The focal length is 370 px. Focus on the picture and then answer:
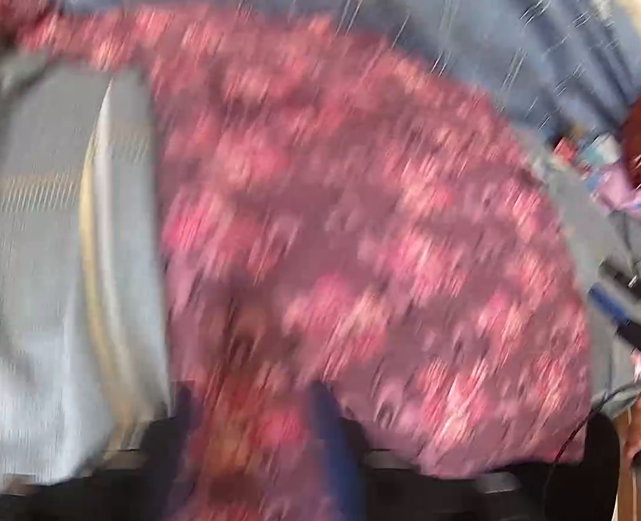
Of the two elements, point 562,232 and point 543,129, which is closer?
point 562,232

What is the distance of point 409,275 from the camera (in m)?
0.247

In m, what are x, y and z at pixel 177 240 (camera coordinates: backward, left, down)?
(-0.191, 0.079, -0.012)

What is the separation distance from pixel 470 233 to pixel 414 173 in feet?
0.231

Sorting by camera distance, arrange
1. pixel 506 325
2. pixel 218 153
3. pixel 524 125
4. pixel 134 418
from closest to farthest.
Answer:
pixel 134 418
pixel 218 153
pixel 506 325
pixel 524 125

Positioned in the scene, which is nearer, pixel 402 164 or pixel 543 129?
pixel 402 164

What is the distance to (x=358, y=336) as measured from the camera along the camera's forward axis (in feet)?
0.701

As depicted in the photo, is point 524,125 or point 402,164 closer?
point 402,164

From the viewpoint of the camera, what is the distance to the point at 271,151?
0.823ft

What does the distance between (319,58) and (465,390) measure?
373 mm

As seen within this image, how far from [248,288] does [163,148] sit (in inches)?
4.26

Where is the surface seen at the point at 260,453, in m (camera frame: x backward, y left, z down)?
(-0.172, 0.029, 0.102)

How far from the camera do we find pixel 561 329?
315mm

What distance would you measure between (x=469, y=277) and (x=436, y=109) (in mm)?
250

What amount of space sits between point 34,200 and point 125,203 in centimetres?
7.2

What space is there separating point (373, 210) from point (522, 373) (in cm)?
19.6

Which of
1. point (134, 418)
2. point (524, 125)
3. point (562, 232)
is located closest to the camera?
point (134, 418)

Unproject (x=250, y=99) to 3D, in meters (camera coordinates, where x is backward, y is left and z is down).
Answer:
(-0.276, 0.053, -0.135)

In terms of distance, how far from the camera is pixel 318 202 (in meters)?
0.242

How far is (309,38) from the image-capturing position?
0.406 m

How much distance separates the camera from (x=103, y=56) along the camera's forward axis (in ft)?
0.866

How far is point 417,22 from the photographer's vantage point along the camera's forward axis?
0.455 metres

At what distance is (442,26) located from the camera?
465mm
